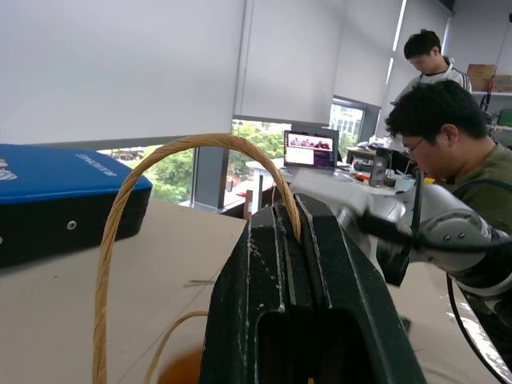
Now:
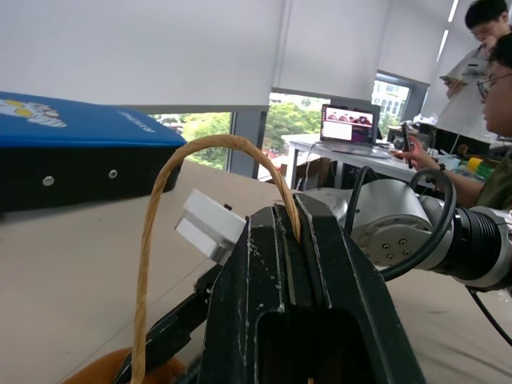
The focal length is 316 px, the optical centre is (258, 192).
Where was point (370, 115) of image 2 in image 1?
[330, 140]
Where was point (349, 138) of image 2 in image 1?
[311, 162]
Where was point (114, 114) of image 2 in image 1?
[71, 157]
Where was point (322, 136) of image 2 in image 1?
[286, 161]
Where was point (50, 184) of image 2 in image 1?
[0, 243]
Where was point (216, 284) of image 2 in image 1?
on the gripper
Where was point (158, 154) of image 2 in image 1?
hidden
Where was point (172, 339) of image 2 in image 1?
out of view
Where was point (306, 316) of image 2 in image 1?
on the gripper
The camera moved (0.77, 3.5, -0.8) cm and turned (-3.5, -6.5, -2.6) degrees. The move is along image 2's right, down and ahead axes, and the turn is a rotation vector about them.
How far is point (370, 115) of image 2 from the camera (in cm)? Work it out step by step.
Same point in image 1: (330, 140)
Lens distortion: small
Corrected for the turn = (330, 140) rotated by (3.5, 6.5, 2.6) degrees = (373, 122)
Shift in y = 122 − 115 = 7 px, too small to triangulate
Estimated depth ≈ 158.8 cm
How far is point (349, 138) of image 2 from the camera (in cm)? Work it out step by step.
Same point in image 1: (311, 162)
Lens distortion: small
Corrected for the turn = (311, 162) rotated by (3.5, 6.5, 2.6) degrees = (351, 145)
Shift in y = 145 − 138 = 7 px, too small to triangulate
Estimated depth ≈ 157.9 cm
